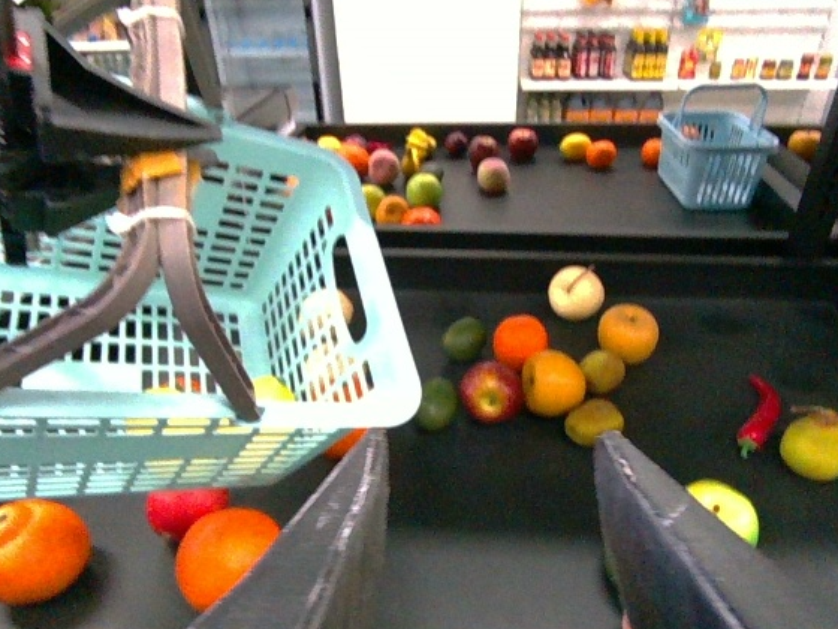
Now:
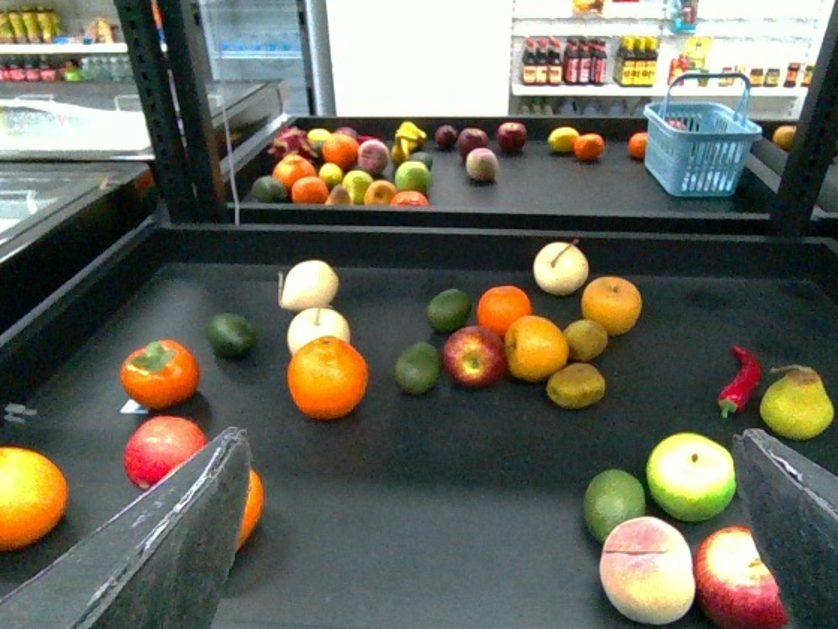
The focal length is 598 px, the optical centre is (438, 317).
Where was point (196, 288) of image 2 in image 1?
hidden
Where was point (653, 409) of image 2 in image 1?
[672, 447]
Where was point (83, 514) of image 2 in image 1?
[106, 564]
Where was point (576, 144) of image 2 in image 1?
[588, 152]
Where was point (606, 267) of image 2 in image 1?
[622, 289]
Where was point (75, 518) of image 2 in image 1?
[99, 569]
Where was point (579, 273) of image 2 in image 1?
[595, 298]
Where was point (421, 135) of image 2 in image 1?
[431, 143]
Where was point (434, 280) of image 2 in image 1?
[448, 304]
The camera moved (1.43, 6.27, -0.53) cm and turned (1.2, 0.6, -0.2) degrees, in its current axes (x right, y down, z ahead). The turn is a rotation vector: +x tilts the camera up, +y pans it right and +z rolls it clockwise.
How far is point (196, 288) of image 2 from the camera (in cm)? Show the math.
Match in image 1: hidden, so can't triangulate
Depth ≈ 100.0 cm
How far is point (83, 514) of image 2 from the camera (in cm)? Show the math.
Match in image 1: (106, 564)
Lens distortion: small
Corrected for the turn = (106, 564) rotated by (-1.2, -0.6, 0.2) degrees = (94, 579)
Disparity in y = 579 - 514 = 65 px
Pixels from centre = 579 - 317 = 262 px
Depth = (focal length * move down - pixels from centre * move ahead) / disparity = (598 * 6.27 - 262 * (-0.53)) / 65 = (3749.46 - (-138.86)) / 65 = 3888.32 / 65 = 59.8 cm
